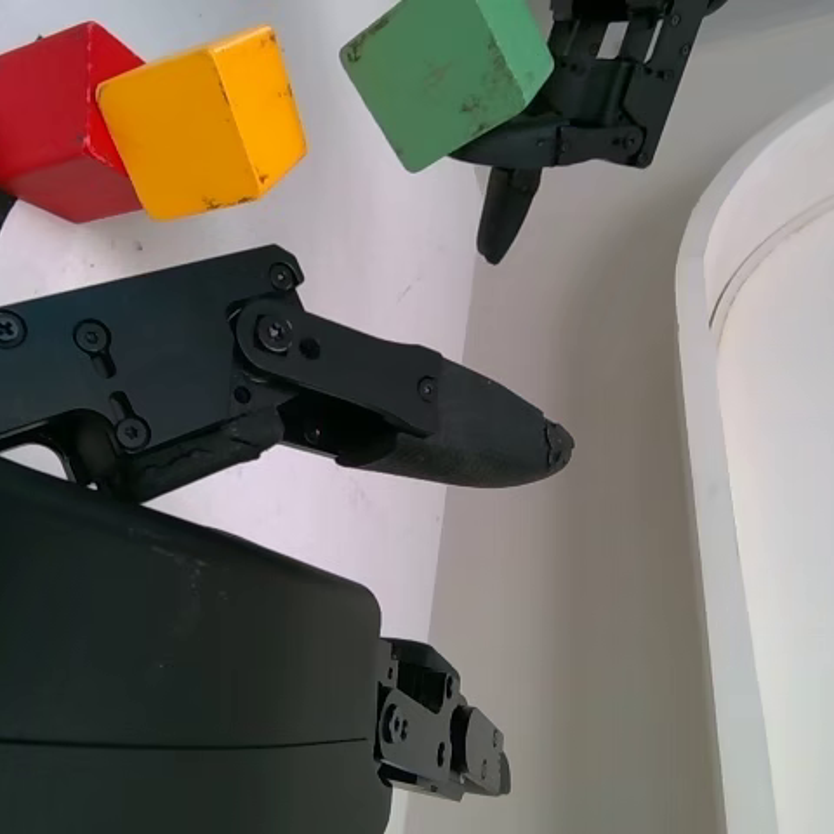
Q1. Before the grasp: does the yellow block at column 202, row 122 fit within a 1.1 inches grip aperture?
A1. Nope.

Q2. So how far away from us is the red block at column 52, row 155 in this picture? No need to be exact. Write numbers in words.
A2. Nine inches.

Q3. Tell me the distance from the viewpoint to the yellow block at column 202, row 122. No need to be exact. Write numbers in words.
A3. Nine inches.

